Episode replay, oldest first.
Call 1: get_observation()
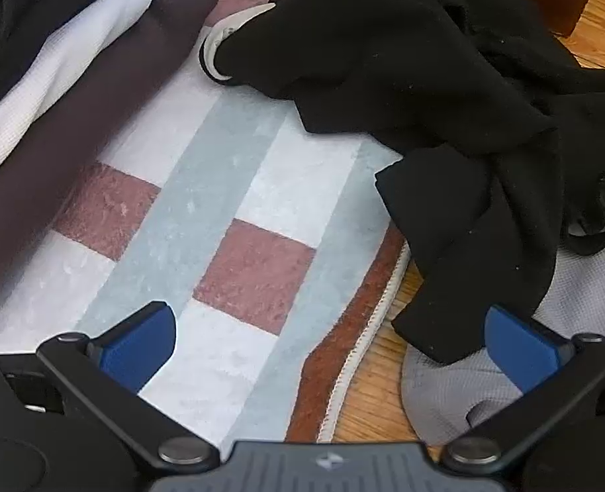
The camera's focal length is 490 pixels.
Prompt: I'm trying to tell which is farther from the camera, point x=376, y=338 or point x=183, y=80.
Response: point x=183, y=80

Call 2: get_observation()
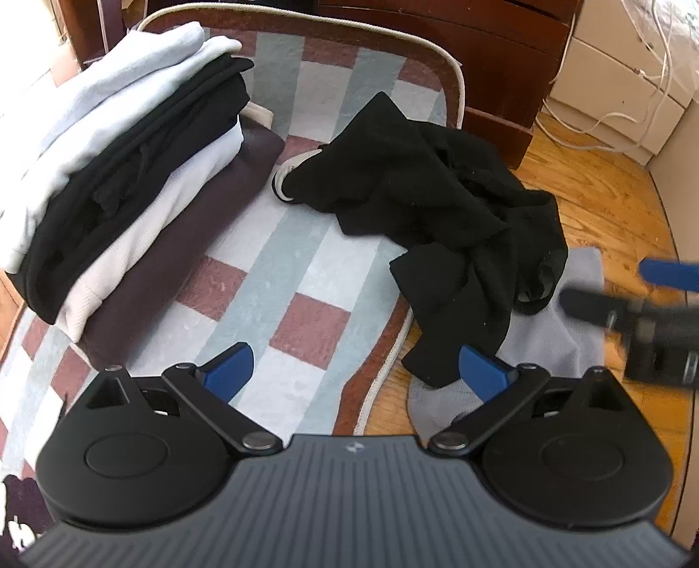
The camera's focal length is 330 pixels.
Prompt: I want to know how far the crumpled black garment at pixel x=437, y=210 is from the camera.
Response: 348 mm

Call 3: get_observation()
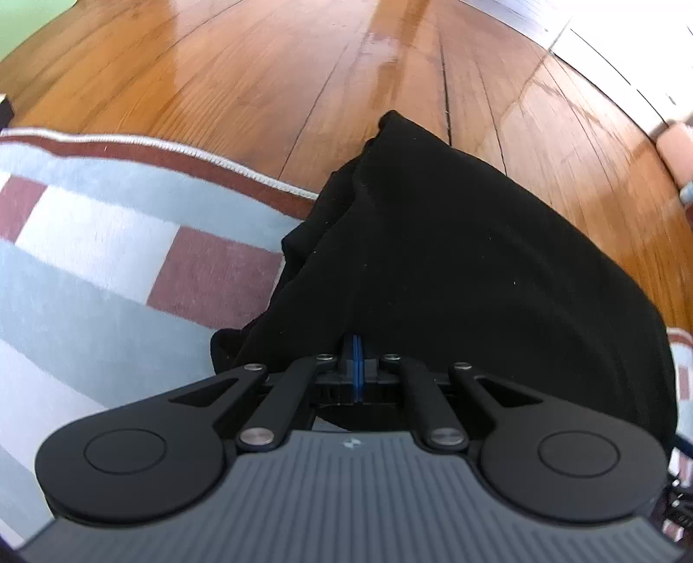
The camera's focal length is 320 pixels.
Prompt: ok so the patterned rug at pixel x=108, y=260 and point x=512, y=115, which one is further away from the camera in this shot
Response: point x=512, y=115

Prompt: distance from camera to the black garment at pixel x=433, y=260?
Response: 198 mm

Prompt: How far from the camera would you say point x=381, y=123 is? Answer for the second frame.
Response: 342 mm

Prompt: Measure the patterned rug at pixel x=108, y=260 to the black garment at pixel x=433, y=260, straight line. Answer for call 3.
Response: 217 mm

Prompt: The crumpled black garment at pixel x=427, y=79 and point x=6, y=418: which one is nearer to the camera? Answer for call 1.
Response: point x=6, y=418

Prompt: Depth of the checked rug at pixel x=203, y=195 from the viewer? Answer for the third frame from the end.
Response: 377 mm

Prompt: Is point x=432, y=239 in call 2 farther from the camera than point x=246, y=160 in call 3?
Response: yes

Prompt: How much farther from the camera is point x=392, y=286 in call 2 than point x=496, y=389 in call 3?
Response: 294 mm

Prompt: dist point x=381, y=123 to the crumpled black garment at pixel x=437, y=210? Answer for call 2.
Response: 119 mm

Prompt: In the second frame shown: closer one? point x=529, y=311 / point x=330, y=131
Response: point x=529, y=311

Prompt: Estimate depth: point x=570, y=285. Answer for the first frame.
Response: 350 mm

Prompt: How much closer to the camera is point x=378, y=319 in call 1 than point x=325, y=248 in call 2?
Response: 57 mm

